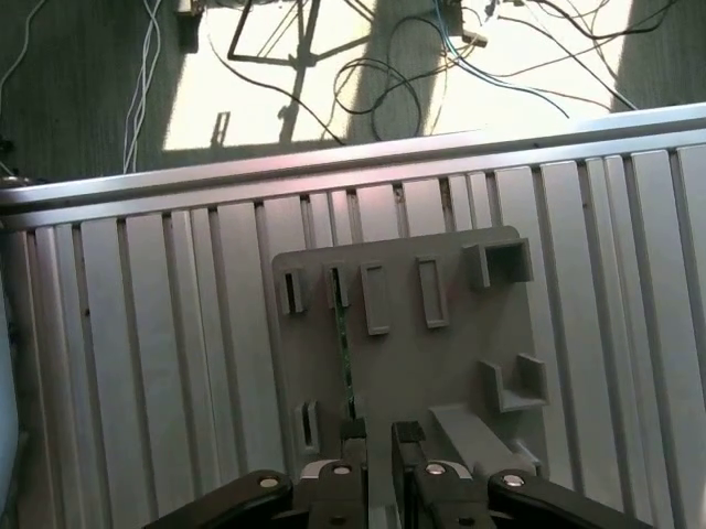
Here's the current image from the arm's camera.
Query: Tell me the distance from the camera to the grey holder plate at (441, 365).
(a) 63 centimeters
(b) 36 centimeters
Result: (b) 36 centimeters
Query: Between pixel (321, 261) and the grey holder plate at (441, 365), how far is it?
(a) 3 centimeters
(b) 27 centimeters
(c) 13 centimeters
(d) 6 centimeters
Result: (c) 13 centimeters
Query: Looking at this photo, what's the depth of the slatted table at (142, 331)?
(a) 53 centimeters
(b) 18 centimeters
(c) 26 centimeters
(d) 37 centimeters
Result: (d) 37 centimeters
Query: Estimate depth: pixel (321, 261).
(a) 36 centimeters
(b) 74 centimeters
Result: (a) 36 centimeters
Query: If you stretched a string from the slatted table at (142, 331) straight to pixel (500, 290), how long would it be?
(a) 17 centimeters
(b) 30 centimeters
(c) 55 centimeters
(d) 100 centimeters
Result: (b) 30 centimeters
